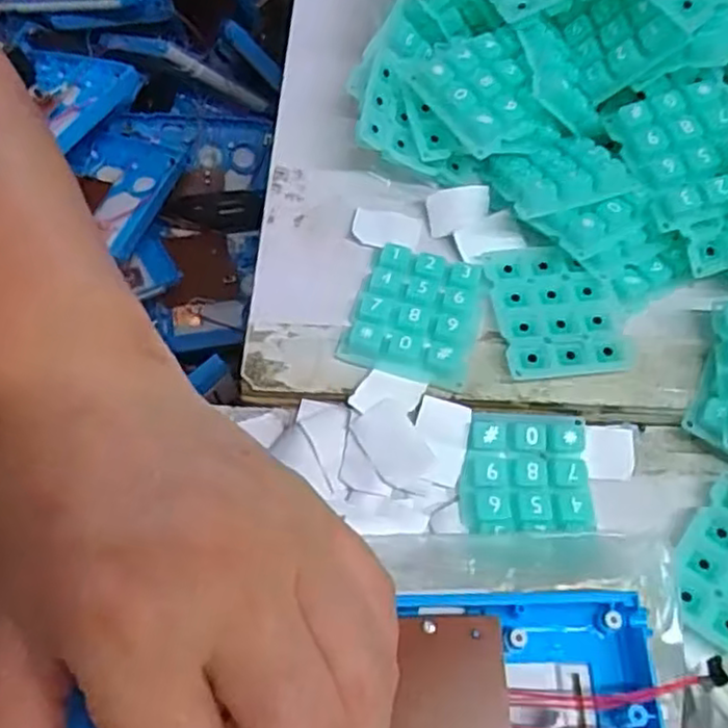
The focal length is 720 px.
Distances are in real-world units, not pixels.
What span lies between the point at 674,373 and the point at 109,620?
22.3 cm

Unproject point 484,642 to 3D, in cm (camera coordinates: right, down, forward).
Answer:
(3.5, 7.9, 21.4)

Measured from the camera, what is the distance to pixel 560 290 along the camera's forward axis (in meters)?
0.292

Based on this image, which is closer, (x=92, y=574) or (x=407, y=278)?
(x=92, y=574)

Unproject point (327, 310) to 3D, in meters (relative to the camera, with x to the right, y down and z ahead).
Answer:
(-0.015, -0.022, 0.291)

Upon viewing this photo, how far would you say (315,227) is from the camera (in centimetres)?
31.3

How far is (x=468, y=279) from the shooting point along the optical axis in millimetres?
291

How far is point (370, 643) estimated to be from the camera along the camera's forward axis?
18.0 cm

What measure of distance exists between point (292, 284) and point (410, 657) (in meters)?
0.149

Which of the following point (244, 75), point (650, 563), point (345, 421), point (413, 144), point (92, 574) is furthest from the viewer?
point (244, 75)

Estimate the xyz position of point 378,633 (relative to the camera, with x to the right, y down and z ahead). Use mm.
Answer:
(4, 65, 182)

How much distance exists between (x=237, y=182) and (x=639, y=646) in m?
0.636

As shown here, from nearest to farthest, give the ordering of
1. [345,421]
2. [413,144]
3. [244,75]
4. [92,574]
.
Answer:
[92,574], [345,421], [413,144], [244,75]

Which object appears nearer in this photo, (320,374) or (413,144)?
(320,374)

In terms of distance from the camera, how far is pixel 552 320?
0.933ft

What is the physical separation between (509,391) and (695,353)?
7.9 centimetres

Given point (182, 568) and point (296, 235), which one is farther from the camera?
point (296, 235)

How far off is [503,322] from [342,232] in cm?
8.1

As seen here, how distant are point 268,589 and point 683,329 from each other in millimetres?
209

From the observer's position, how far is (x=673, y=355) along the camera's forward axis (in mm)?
289

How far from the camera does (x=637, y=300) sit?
0.295m

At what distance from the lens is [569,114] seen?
307 millimetres

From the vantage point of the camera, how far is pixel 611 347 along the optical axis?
0.280 metres
